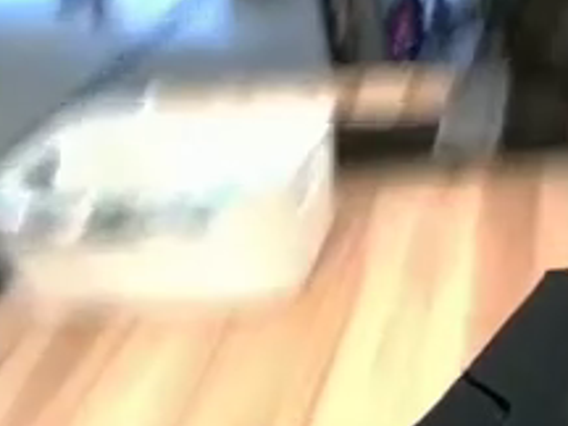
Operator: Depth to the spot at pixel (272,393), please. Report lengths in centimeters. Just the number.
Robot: 48.2
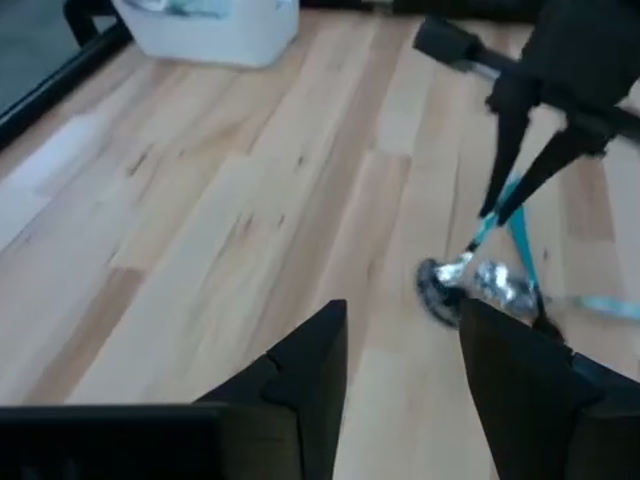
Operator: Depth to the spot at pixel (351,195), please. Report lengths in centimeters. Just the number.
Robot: 38.3
